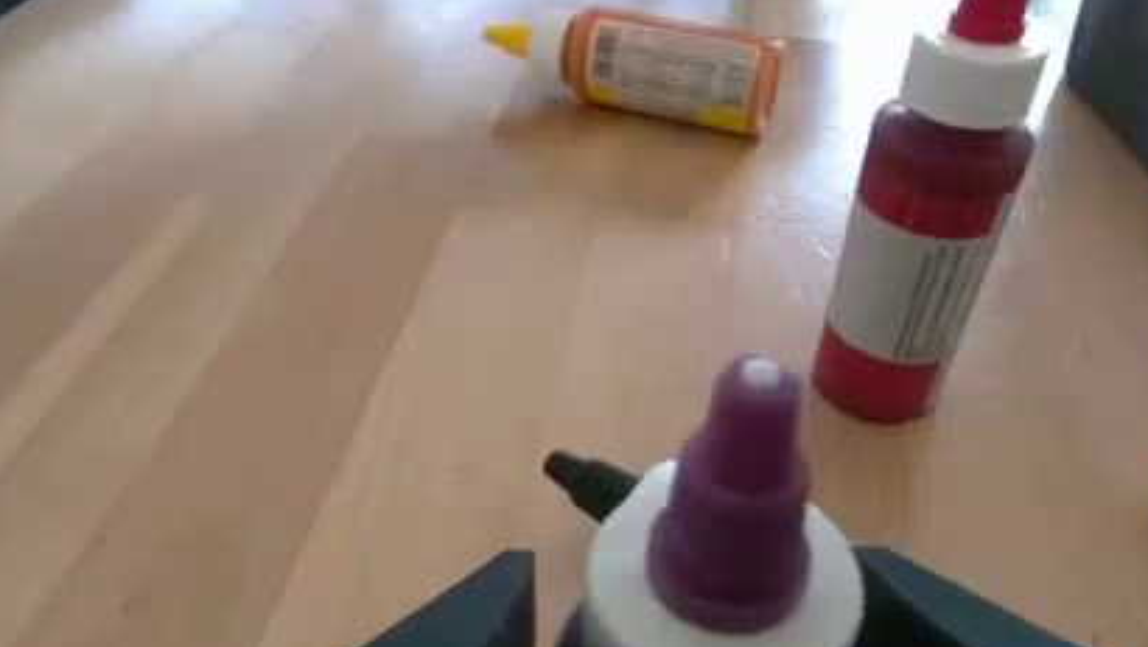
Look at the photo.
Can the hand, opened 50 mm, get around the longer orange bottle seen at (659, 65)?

yes

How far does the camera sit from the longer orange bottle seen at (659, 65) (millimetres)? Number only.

341

